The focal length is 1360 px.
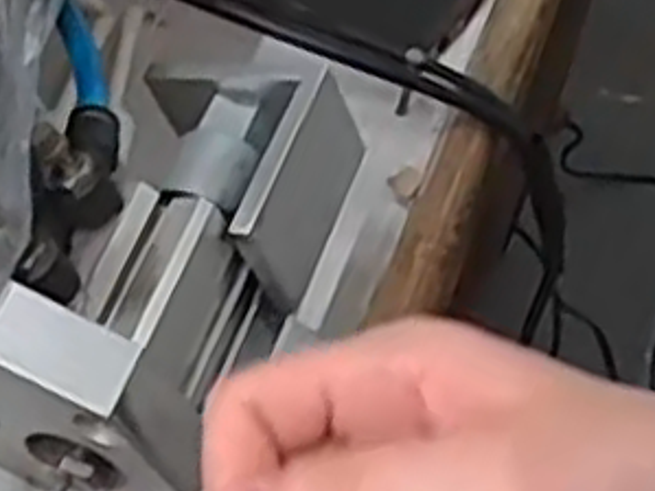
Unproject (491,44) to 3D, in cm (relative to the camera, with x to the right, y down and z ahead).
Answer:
(6.1, -7.5, 51.5)

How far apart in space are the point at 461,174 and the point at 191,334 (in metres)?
0.157

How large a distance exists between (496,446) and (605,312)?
1.067 metres

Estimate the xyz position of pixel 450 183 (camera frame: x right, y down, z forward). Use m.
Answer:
(0.042, -0.021, 0.468)

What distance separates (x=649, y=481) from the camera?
0.870 feet

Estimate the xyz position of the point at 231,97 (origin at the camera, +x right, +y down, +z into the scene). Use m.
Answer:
(-0.028, -0.043, 0.395)

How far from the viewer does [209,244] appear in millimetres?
351

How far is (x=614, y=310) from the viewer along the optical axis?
1.300 meters

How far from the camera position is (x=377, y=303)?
1.449 ft

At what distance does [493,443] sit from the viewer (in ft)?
0.862

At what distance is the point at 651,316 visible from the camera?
1.310 metres

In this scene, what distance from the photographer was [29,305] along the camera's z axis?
0.315 meters

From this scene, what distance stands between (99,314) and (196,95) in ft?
0.311

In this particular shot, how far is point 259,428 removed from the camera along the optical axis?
28.5 cm

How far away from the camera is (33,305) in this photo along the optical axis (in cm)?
31.6

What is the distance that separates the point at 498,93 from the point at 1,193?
22.8 centimetres
